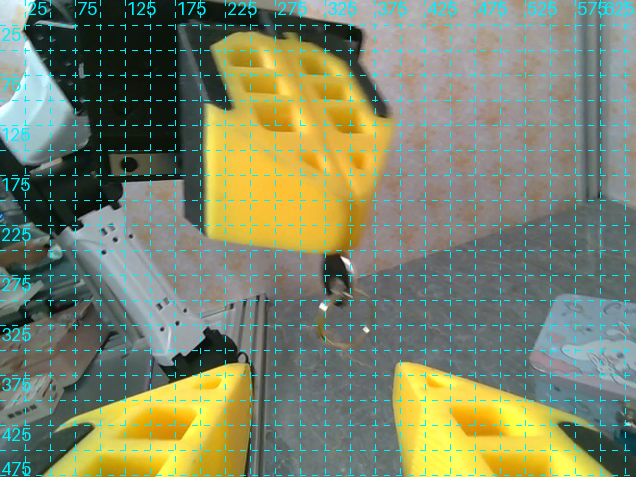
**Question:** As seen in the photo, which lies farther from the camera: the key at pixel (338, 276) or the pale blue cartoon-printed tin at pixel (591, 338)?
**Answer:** pale blue cartoon-printed tin

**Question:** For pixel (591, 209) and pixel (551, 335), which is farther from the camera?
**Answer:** pixel (591, 209)

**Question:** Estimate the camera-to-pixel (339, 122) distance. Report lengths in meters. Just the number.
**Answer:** 0.101

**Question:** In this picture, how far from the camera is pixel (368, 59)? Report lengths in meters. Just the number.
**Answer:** 0.678

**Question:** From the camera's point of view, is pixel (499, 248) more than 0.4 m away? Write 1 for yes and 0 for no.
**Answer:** 1

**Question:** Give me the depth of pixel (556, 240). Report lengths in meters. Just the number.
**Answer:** 0.688

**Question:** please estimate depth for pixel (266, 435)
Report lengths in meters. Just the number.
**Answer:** 0.510

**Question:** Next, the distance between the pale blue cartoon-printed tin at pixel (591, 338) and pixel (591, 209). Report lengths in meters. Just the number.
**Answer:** 0.445

